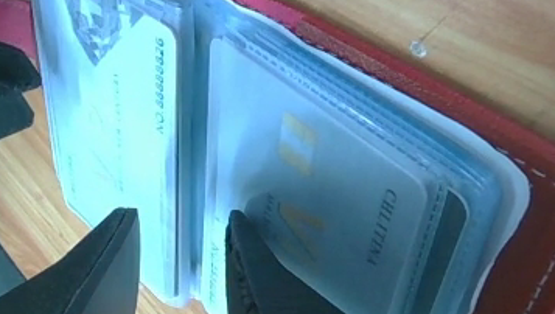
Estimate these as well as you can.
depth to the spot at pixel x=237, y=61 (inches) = 5
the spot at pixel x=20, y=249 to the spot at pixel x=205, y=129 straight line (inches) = 9
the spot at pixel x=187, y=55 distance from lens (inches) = 5
